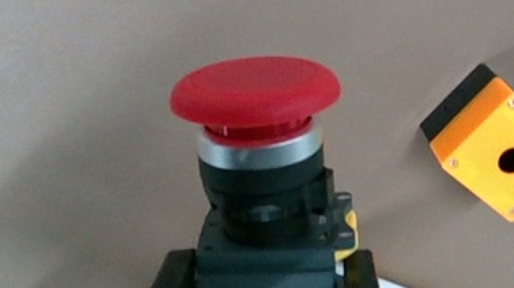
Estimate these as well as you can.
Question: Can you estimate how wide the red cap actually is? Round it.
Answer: 0.04 m

